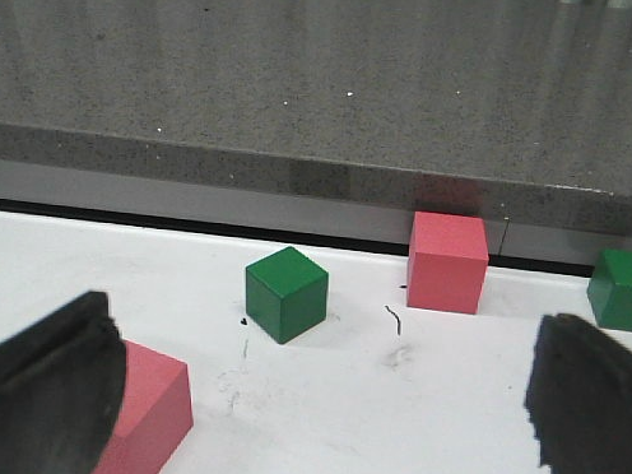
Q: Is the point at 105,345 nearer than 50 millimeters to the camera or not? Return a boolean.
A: false
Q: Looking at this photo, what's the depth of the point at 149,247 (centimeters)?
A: Approximately 59.2 centimeters.
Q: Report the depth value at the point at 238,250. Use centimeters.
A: 59.4 centimeters, roughly.
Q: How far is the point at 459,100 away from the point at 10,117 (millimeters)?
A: About 444 millimeters.
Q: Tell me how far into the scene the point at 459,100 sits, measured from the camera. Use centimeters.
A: It's 66.7 centimeters away.
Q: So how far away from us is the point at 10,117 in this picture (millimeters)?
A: It's roughly 584 millimeters from the lens.
